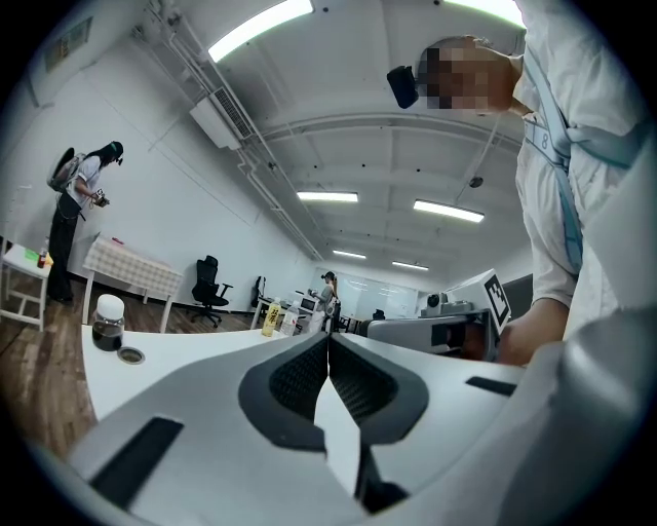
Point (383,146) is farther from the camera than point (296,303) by 1.44 m.
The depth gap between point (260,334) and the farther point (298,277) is 5.56 m.
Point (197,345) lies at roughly 0.37 m from the camera.
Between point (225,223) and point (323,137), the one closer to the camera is point (323,137).
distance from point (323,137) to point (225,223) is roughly 2.55 m
